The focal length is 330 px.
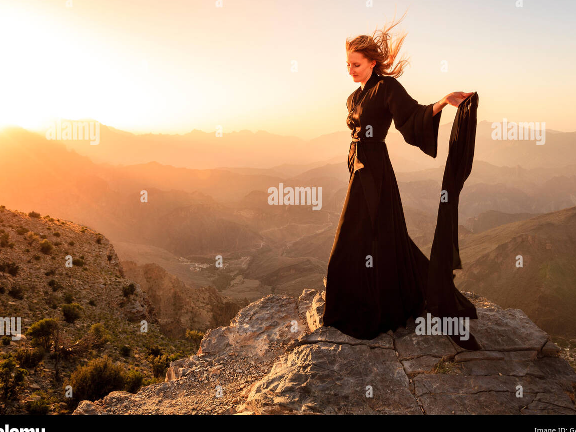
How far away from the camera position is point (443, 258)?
10.9ft

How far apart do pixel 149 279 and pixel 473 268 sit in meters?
55.6

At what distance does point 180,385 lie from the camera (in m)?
4.58

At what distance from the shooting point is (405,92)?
132 inches

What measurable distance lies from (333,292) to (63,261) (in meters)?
20.1

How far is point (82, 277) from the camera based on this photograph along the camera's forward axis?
18521mm

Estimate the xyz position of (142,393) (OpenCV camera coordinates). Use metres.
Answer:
(-2.07, 2.54, 4.66)

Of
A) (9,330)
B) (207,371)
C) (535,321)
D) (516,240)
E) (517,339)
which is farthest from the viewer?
(516,240)

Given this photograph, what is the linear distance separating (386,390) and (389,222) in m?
1.69

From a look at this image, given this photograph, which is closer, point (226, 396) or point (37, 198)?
point (226, 396)

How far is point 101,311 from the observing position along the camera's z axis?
54.7 ft

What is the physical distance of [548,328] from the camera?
42.9m

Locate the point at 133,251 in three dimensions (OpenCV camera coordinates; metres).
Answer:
(-34.75, 7.96, 74.11)

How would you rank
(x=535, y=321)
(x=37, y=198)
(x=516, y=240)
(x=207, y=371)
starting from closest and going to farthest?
(x=207, y=371) < (x=535, y=321) < (x=516, y=240) < (x=37, y=198)

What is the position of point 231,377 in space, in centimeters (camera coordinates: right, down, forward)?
(-76, 220, 440)

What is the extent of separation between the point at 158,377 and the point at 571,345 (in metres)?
48.5

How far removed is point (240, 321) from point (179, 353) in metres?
12.3

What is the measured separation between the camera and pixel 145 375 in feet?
41.5

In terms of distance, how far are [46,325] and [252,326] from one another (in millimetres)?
10165

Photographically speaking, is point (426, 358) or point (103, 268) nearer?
point (426, 358)

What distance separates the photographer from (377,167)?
11.8 ft

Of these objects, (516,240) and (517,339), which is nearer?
(517,339)

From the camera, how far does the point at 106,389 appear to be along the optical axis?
373 inches
